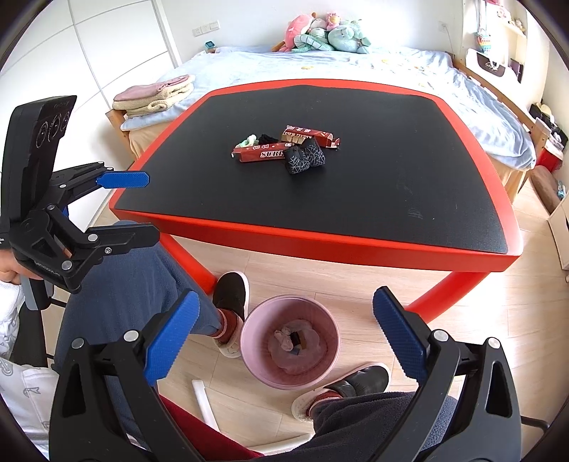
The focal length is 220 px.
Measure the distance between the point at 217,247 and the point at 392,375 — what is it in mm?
749

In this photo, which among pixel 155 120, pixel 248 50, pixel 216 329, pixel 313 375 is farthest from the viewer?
pixel 248 50

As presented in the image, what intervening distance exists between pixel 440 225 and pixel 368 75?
0.801m

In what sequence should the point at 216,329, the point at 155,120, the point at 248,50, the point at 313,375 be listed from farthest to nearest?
the point at 248,50
the point at 155,120
the point at 216,329
the point at 313,375

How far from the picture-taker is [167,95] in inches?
26.71

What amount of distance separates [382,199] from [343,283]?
48.0 centimetres

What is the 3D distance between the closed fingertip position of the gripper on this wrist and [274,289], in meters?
0.584

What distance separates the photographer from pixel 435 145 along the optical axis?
0.947ft

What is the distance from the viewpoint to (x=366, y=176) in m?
0.267

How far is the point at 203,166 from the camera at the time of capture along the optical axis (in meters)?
0.332

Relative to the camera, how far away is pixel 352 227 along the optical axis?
0.226 metres

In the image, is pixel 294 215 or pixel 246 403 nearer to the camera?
pixel 294 215

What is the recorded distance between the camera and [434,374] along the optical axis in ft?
0.151

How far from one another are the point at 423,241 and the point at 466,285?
209 mm

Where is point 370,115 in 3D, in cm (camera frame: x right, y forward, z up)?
(16.7, 35.9, 22.3)

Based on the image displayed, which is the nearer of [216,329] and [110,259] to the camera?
[110,259]

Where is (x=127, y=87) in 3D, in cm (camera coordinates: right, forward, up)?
(-118.5, 106.2, 108.0)

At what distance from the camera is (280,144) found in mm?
309

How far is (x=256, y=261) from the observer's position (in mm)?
759

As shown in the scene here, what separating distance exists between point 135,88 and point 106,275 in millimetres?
1020

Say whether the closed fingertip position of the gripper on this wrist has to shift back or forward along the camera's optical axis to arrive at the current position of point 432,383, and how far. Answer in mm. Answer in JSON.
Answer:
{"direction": "back", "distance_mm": 87}

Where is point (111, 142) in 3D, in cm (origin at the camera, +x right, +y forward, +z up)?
(-123.1, 109.9, 62.7)

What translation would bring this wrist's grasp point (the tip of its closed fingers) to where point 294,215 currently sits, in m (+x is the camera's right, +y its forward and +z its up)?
(0.011, 0.119, 0.054)

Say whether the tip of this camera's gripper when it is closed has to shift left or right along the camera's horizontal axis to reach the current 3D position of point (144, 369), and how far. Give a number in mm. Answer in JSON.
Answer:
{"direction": "left", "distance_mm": 50}

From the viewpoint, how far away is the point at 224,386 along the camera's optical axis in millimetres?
527

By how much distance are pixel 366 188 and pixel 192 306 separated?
0.233 m

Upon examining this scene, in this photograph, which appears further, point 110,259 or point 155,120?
point 155,120
